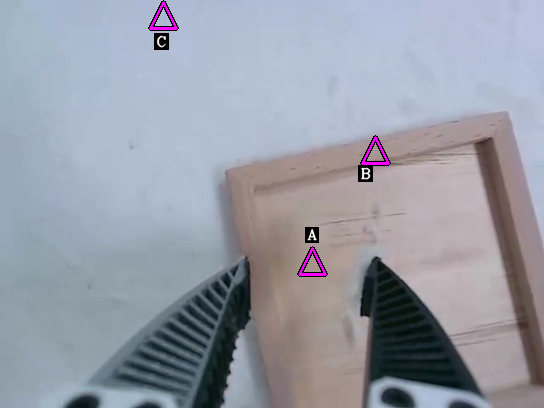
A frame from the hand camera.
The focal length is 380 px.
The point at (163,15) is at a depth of 18.0 cm.
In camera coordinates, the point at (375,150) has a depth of 16.9 cm.
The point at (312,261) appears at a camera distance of 16.8 cm.
